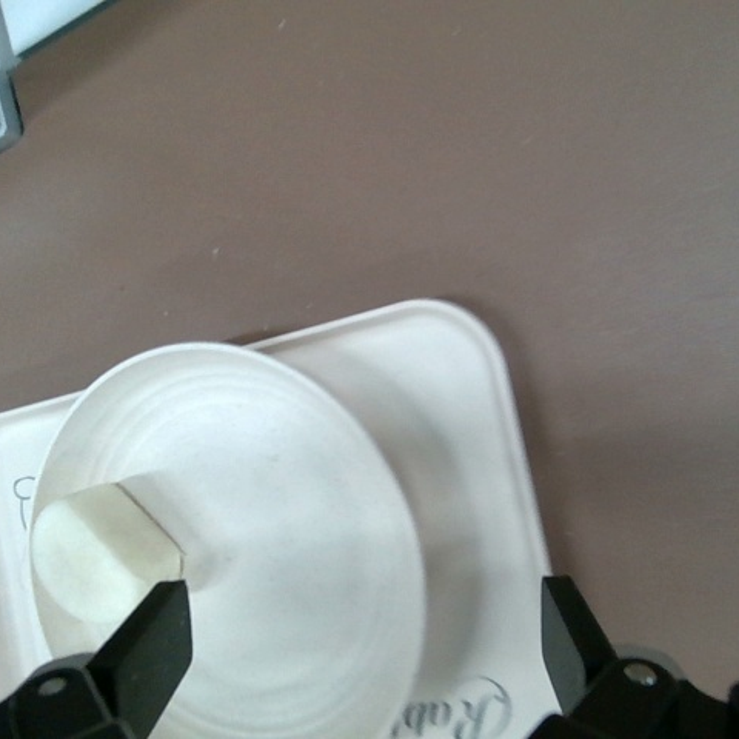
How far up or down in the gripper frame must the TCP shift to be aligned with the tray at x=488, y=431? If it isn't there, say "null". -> up by 26 mm
